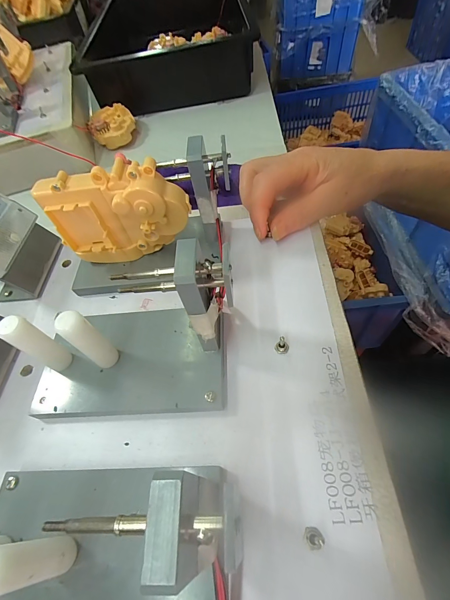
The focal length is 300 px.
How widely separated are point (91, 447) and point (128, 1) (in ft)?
3.174

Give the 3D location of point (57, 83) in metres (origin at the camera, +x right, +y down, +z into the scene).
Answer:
(-0.281, -0.362, 0.499)

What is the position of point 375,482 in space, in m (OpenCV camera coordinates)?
(0.076, 0.092, 0.149)

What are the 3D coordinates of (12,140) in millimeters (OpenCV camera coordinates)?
(-294, -222, 413)

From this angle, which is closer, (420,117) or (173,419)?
(173,419)

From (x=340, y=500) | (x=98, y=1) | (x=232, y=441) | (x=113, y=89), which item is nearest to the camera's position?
(x=340, y=500)

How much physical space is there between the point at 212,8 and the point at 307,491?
994 millimetres

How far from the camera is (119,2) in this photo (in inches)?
27.72

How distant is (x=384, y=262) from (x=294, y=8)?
148.6cm

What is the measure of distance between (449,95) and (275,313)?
0.848 m

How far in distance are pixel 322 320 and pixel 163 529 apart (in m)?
0.154

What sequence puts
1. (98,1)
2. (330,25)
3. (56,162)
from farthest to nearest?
(330,25) > (98,1) > (56,162)

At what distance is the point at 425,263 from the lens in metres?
0.612

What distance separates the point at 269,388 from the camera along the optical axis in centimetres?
18.1

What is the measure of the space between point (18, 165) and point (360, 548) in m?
0.562

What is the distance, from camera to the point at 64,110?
445 mm

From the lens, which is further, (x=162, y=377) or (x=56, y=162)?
(x=56, y=162)

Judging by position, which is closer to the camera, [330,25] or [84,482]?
[84,482]

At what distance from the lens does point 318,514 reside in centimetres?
14.5

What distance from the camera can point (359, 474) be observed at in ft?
0.499

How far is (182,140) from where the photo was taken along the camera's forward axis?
1.644ft

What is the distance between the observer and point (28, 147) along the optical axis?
16.50 inches

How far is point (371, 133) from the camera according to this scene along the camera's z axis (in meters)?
0.720
